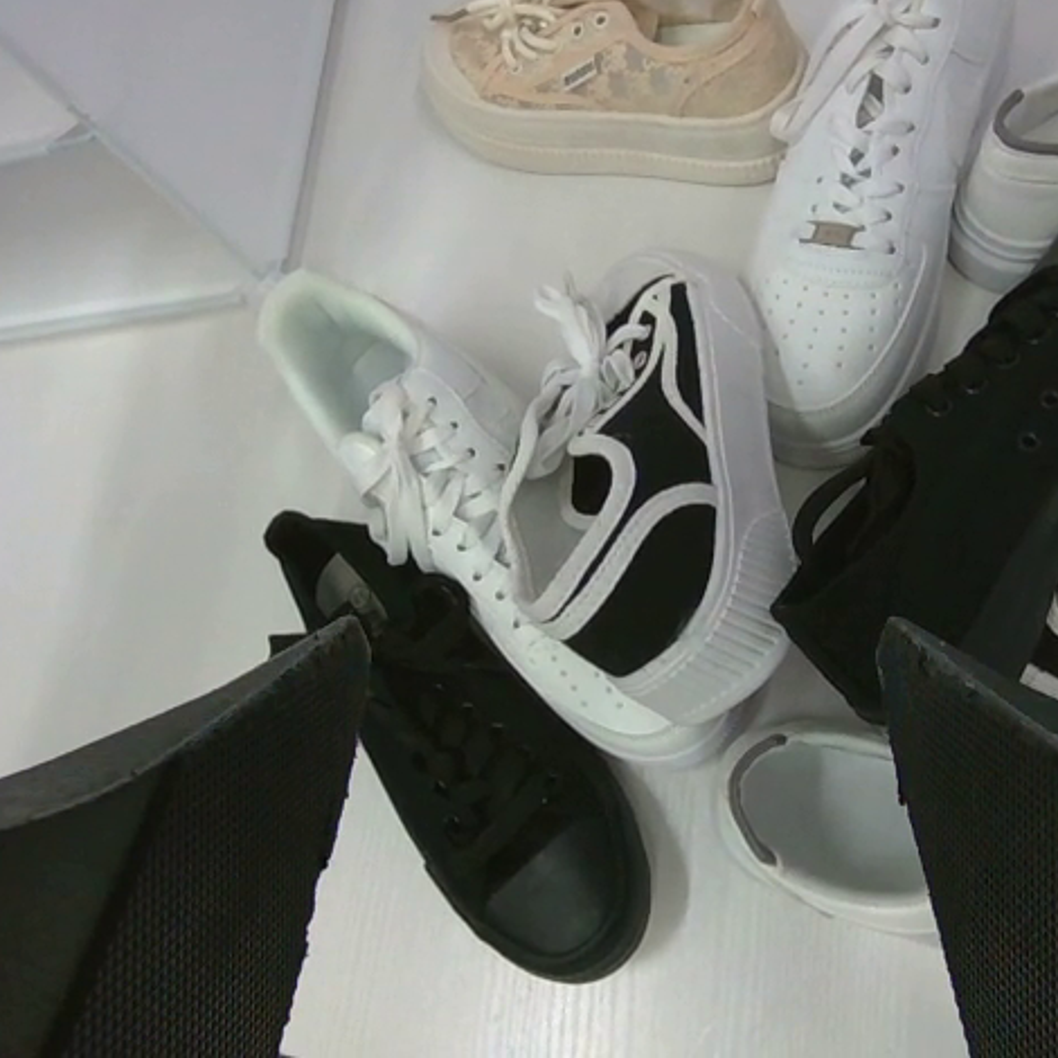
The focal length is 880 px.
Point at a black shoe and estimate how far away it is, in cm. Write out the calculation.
Position in the image: (514, 811)
Edges: (379, 550), (600, 978)
Apparent size = sqrt((600 - 379)^2 + (978 - 550)^2) = 482 px
True size ≈ 21.1 cm
Distance = focal length * true size / apparent size = 880 * 21.1 / 482 = 38.5 cm
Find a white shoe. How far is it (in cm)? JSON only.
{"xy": [881, 122], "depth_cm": 37.0}
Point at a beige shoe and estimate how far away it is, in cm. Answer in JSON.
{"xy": [656, 77], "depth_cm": 44.4}
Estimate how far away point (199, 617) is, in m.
0.496
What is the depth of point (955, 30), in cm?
36.6
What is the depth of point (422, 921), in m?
0.406
